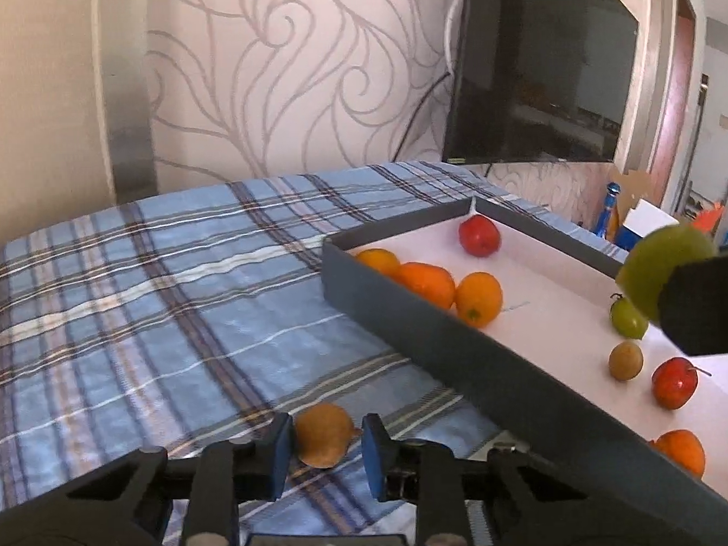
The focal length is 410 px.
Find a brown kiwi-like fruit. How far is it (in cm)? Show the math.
Location: (324, 427)
Edges: (305, 410), (340, 459)
Size in the image = √((340 - 305)² + (459 - 410)²) = 60 px
Actual size ≈ 2.1 cm
Distance = focal length × actual size / size in the image = 410 × 2.1 / 60 = 14.3 cm
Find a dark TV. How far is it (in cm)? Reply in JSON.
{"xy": [544, 62], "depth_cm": 59.7}
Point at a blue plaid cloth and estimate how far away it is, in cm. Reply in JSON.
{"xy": [173, 319], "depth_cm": 23.5}
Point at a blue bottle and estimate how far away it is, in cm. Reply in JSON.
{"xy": [613, 187], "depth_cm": 96.0}
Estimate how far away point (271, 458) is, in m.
0.10
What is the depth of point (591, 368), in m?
0.21
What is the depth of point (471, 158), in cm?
63.9
